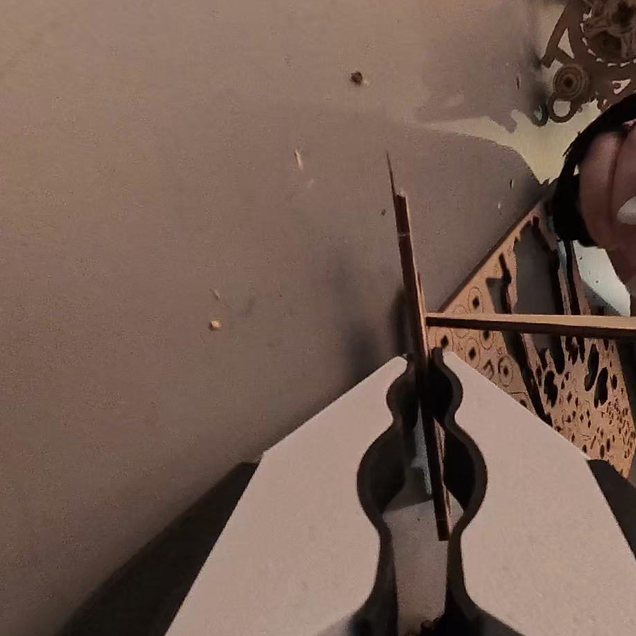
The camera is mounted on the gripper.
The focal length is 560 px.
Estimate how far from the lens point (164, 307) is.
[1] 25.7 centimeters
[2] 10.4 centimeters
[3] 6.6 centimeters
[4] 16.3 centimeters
[2]
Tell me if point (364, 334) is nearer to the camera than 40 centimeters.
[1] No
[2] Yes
[2]
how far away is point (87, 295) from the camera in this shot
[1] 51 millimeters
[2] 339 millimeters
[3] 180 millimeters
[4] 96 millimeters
[4]
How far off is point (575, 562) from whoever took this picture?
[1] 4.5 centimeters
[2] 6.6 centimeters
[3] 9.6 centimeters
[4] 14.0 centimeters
[2]
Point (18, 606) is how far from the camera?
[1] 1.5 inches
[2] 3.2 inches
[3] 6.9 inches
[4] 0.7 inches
[2]
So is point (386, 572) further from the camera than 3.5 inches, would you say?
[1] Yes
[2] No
[2]
